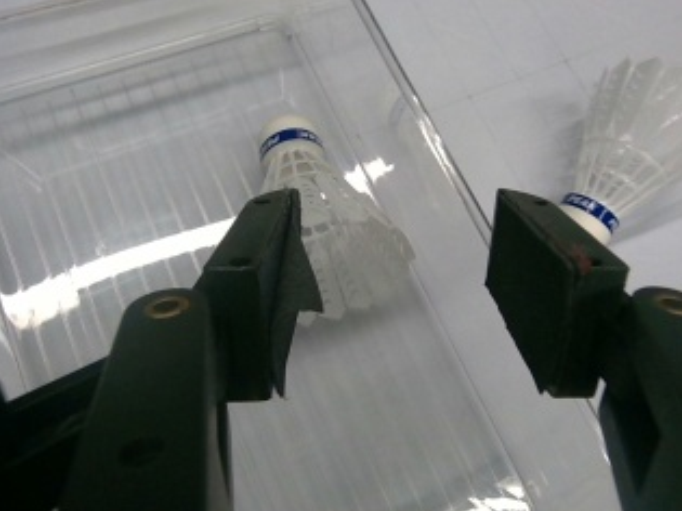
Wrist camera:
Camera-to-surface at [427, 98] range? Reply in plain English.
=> That's 22.6 cm.
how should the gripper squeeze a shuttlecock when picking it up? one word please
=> gently
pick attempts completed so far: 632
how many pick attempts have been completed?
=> 632 pick attempts
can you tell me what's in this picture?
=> a dark two-fingered gripper is reaching over a clear plastic container with a white shuttlecock in it, and another shuttlecock lies on the white surface outside.
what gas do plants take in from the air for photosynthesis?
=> carbon dioxide
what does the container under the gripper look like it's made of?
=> it looks like it's made of clear plastic.
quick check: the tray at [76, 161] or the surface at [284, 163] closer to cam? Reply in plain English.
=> the surface at [284, 163]
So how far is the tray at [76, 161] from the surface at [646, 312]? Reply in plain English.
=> That's roughly 21.3 cm.
